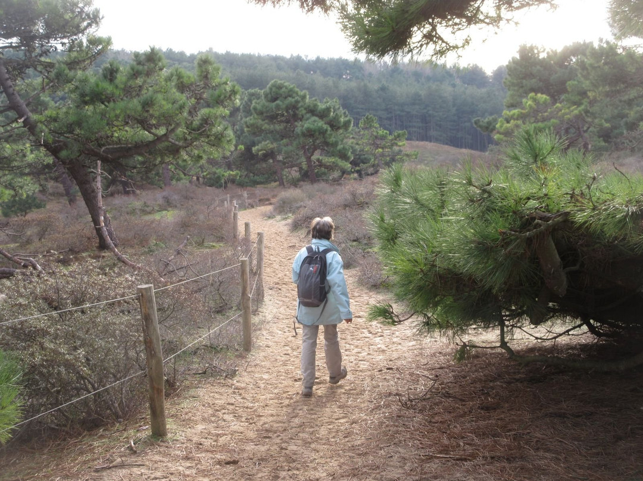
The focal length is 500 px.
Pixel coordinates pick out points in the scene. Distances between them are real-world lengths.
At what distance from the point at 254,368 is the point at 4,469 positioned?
2635 mm

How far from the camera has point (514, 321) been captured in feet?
12.6

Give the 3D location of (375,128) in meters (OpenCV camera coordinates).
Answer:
(3.40, -7.08, 31.38)

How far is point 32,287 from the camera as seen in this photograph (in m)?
4.05

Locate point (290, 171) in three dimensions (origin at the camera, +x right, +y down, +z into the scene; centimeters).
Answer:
(-239, -529, 3797)

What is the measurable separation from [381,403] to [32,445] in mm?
2574

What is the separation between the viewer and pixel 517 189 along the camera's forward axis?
94.0 inches

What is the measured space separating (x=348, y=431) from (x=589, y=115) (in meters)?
20.2

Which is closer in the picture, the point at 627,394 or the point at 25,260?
the point at 627,394

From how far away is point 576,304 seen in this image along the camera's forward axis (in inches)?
140

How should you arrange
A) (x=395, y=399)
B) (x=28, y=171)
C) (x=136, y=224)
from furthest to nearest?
(x=28, y=171), (x=136, y=224), (x=395, y=399)

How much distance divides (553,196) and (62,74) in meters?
11.2

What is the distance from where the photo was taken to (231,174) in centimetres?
2656

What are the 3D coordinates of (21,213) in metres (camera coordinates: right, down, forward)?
(-11.88, -1.07, 19.67)

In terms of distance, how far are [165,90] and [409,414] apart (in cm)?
931

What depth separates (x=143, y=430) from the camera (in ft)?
11.9

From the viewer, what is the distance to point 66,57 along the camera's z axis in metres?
12.4

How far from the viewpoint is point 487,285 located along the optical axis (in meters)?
2.75

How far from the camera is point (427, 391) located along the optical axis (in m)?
4.18

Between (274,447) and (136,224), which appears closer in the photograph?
(274,447)

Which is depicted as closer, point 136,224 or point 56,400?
point 56,400

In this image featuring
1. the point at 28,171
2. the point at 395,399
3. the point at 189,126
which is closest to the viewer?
the point at 395,399

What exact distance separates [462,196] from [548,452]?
63.5 inches
